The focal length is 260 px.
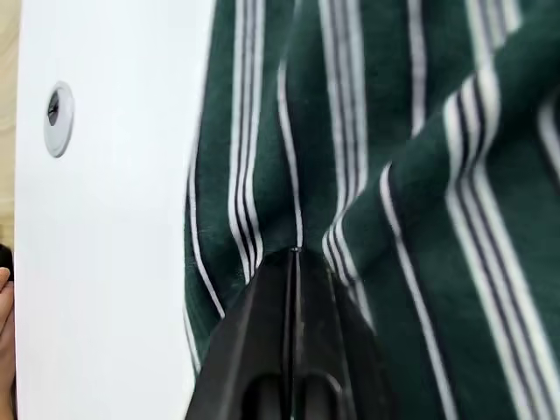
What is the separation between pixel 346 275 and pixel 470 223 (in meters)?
0.038

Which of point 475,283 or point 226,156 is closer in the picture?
point 475,283

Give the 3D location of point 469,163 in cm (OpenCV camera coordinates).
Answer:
(5.0, -1.7, 7.3)

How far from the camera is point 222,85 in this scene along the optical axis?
4.30 inches

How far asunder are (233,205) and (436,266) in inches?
2.86

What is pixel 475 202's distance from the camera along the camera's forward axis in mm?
74

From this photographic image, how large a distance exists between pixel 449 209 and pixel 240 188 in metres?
0.071

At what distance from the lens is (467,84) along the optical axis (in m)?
0.072

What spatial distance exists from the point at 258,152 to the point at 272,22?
48mm

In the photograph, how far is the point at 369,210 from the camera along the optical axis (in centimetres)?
7.9

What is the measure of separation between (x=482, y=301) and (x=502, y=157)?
1.56 inches

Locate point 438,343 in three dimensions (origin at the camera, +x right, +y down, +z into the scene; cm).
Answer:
(4.6, 3.5, 7.9)

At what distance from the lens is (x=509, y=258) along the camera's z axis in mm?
72

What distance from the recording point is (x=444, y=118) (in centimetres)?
7.3

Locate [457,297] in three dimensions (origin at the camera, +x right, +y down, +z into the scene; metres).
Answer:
(0.049, 0.020, 0.076)

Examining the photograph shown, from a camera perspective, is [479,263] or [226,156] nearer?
[479,263]

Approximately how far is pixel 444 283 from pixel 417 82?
5.9 centimetres

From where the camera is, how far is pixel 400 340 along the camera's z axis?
0.083 meters

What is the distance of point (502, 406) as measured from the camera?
7.2 cm

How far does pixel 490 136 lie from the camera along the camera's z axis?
7.0cm

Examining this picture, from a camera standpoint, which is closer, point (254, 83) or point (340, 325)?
point (340, 325)
